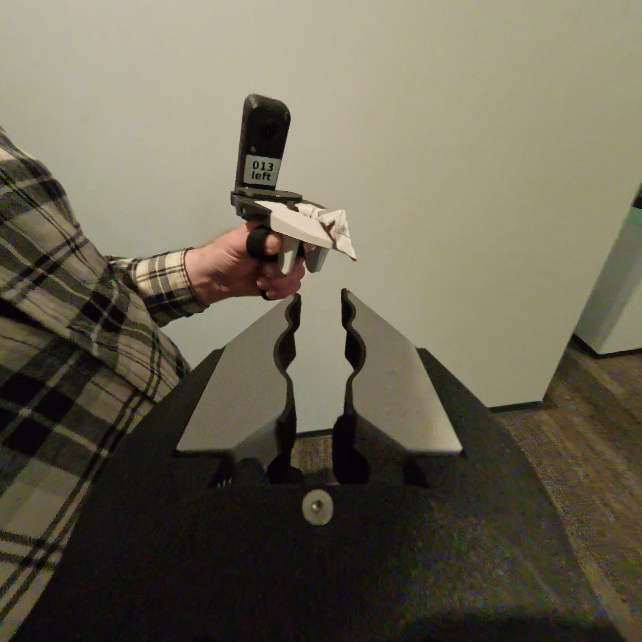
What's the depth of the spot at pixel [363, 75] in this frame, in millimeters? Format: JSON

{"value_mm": 547}

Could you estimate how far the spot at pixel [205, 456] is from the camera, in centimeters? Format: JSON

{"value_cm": 6.2}

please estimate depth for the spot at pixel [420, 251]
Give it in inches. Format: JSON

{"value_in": 30.5}

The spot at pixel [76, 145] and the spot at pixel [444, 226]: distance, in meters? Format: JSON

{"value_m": 0.912}

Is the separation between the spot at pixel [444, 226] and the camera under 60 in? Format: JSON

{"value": true}

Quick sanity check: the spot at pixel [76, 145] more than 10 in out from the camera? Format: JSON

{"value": true}

